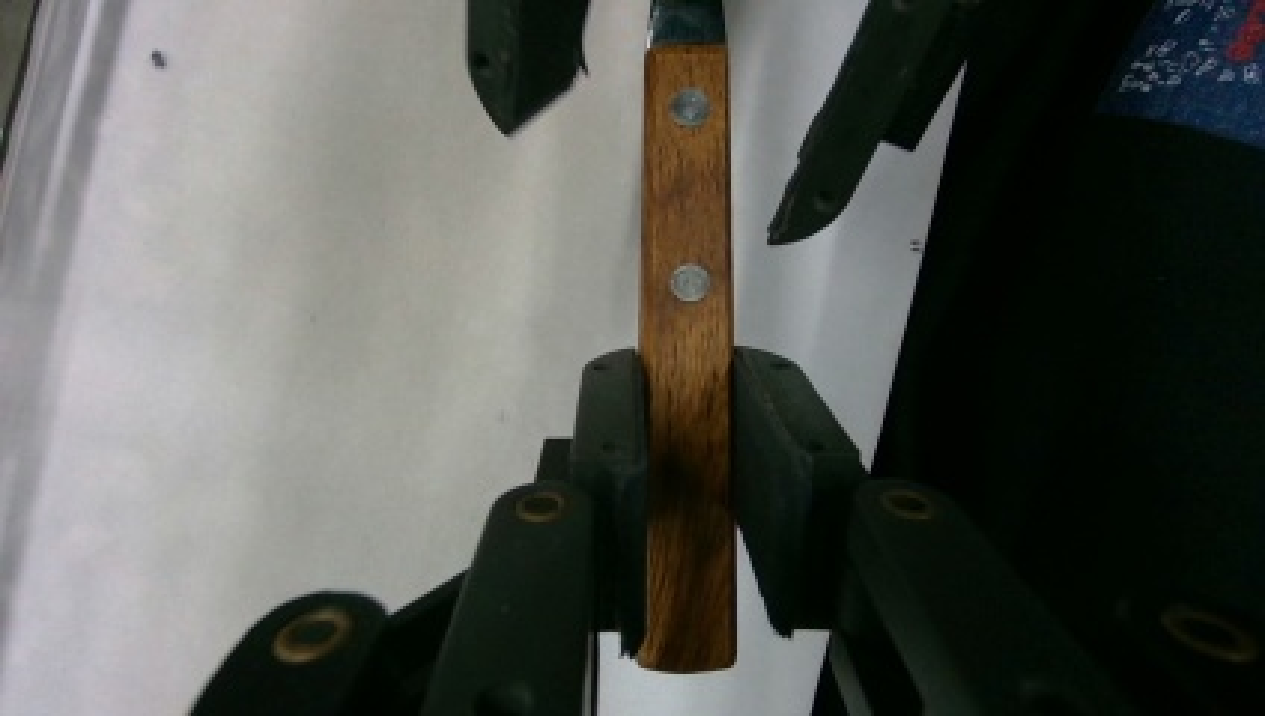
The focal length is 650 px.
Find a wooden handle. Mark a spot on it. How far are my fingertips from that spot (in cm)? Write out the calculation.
Where the fingertips would meet: at (687, 401), depth ≈ 11.4 cm
Wooden handle: at (687, 329), depth ≈ 8.6 cm
Forward = object depth - fingertip depth = 8.6 - 11.4 = -2.8 cm
Right of the fingertips ≈ -0.2 cm
Down from the fingertips ≈ -1.1 cm
Total distance = sqrt(forward^2 + right^2 + down^2) = sqrt((-2.8)^2 + (-0.2)^2 + (-1.1)^2) = 3.0 cm
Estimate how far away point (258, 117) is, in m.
0.17
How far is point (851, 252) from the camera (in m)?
0.15
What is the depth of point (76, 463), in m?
0.17
